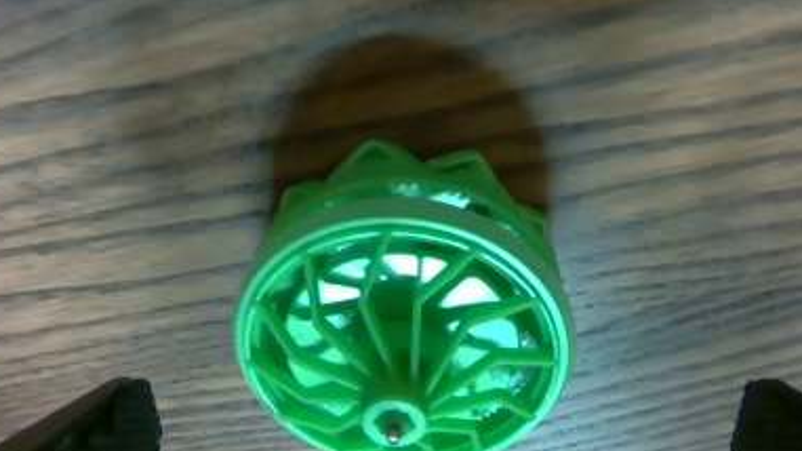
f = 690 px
Looking through the camera, the green finned wheel toy at (407, 321) is about 95 mm away.
In the wrist view, the vertical jog that puts the tool tip in line with the green finned wheel toy at (407, 321) is 12 mm up.
Measured sideways from the fingers, the position of the green finned wheel toy at (407, 321) is 4 mm to the left.
